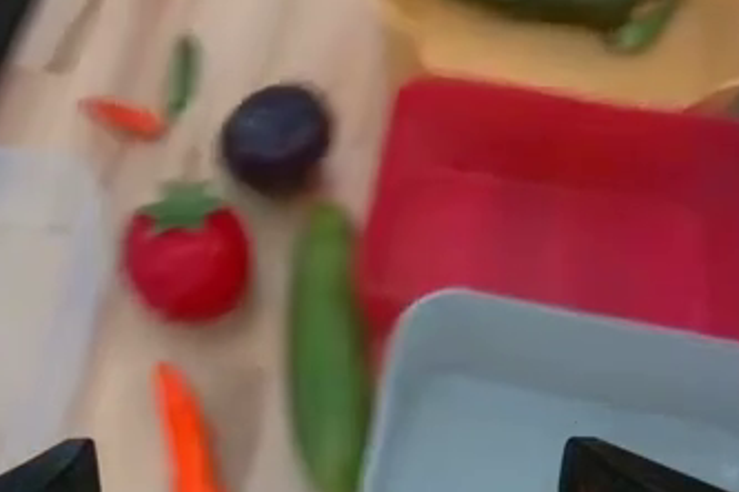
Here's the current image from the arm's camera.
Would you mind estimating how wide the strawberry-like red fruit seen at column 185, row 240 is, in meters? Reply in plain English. The breadth of the strawberry-like red fruit seen at column 185, row 240 is about 0.060 meters.
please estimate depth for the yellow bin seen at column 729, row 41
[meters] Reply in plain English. The distance between the lens and the yellow bin seen at column 729, row 41 is 0.408 meters.
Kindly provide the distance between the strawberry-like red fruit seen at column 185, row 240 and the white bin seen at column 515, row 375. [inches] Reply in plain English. The distance from the strawberry-like red fruit seen at column 185, row 240 to the white bin seen at column 515, row 375 is 6.9 inches.
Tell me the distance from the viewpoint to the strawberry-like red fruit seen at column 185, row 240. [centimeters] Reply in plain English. Seen from the camera, the strawberry-like red fruit seen at column 185, row 240 lies at a depth of 34.4 centimeters.
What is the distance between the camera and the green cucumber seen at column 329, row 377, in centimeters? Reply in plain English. The estimated depth of the green cucumber seen at column 329, row 377 from the camera is 33.6 centimeters.
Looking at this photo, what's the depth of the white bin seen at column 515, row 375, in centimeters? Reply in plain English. The white bin seen at column 515, row 375 appears at a camera distance of 35.3 centimeters.
